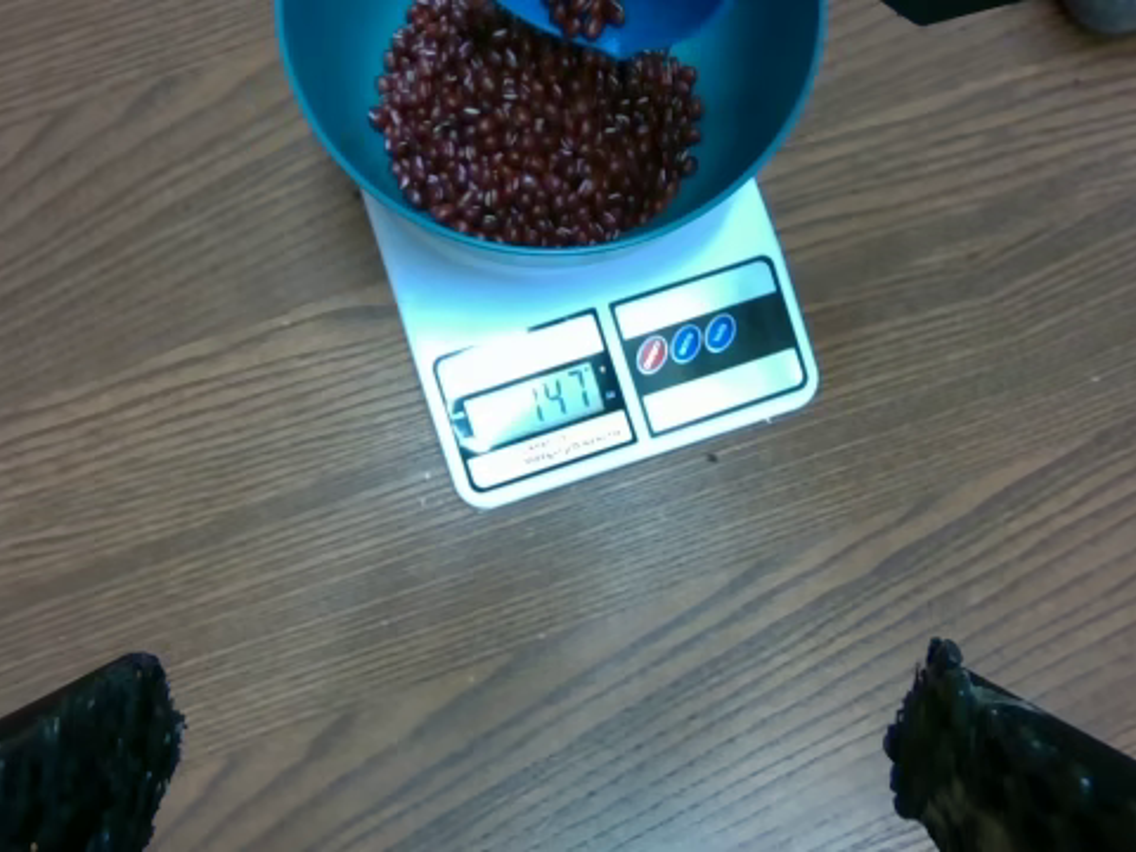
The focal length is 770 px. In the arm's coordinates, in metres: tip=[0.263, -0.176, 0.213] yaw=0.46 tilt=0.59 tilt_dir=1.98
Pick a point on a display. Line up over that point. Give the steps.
Display: at (540, 403)
Where the gripper would land: (531, 583)
Gap right in the image ≈ 0.002 m
Gap up in the image ≈ 0.070 m
Image right, in the arm's axes = (cos(yaw), sin(yaw)) = (cos(0.46), sin(0.46)) = (0.896, 0.444)
Image up, in the arm's axes = (-sin(yaw), cos(yaw)) = (-0.444, 0.896)
Move = gap right × image right + gap up × image up = 0.002 × (0.896, 0.444) + 0.070 × (-0.444, 0.896) = (-0.029, 0.064) m
Goal = tip + move = (0.263, -0.176) + (-0.029, 0.064) = (0.234, -0.112) m
Length of the move = √((-0.029)² + 0.064²) = 0.070 m
Lined up to begin with (within 0.02 m)? 0.070 ≥ 0.02, so no
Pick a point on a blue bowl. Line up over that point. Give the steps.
Blue bowl: at (756, 50)
Where the gripper would land: (531, 583)
Gap right in the image ≈ 0.077 m
Gap up in the image ≈ 0.189 m
Image right, in the arm's axes = (cos(yaw), sin(yaw)) = (cos(0.46), sin(0.46)) = (0.896, 0.444)
Image up, in the arm's axes = (-sin(yaw), cos(yaw)) = (-0.444, 0.896)
Move = gap right × image right + gap up × image up = 0.077 × (0.896, 0.444) + 0.189 × (-0.444, 0.896) = (-0.015, 0.204) m
Goal = tip + move = (0.263, -0.176) + (-0.015, 0.204) = (0.248, 0.028) m
Length of the move = √((-0.015)² + 0.204²) = 0.205 m
Lined up to begin with (within 0.02 m)? 0.205 ≥ 0.02, so no
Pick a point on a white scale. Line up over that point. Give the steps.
White scale: at (599, 358)
Where the gripper would land: (531, 583)
Gap right in the image ≈ 0.025 m
Gap up in the image ≈ 0.089 m
Image right, in the arm's axes = (cos(yaw), sin(yaw)) = (cos(0.46), sin(0.46)) = (0.896, 0.444)
Image up, in the arm's axes = (-sin(yaw), cos(yaw)) = (-0.444, 0.896)
Move = gap right × image right + gap up × image up = 0.025 × (0.896, 0.444) + 0.089 × (-0.444, 0.896) = (-0.017, 0.091) m
Goal = tip + move = (0.263, -0.176) + (-0.017, 0.091) = (0.246, -0.085) m
Length of the move = √((-0.017)² + 0.091²) = 0.093 m
Lined up to begin with (within 0.02 m)? 0.093 ≥ 0.02, so no
